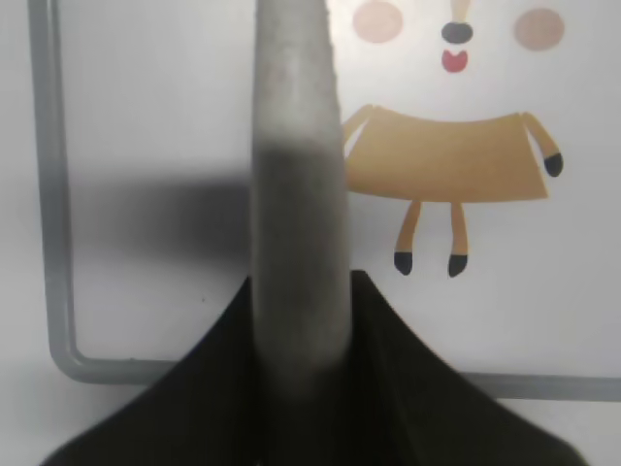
The estimated depth of the spot at x=560, y=36 from the camera is 129 millimeters.
Of the spot at x=310, y=388 and the spot at x=419, y=137, the shallower in depth is the spot at x=310, y=388.
As for the spot at x=39, y=172 and the spot at x=414, y=393, the farther away is the spot at x=39, y=172.
Of the spot at x=51, y=68 and the spot at x=374, y=296, the camera is closer to the spot at x=374, y=296.
